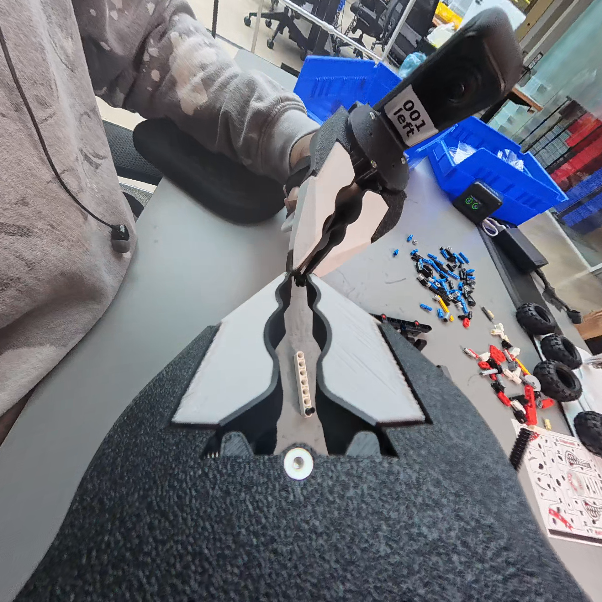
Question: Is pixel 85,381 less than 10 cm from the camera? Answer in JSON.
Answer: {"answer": false}

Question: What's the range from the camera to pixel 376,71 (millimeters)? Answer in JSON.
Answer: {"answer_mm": 533}

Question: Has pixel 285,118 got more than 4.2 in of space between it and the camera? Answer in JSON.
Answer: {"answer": true}

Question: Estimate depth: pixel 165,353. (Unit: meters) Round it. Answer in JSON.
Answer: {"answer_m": 0.20}

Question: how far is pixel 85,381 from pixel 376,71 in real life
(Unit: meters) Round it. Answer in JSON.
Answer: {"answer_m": 0.72}

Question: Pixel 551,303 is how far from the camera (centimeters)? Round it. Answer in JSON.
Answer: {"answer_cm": 51}

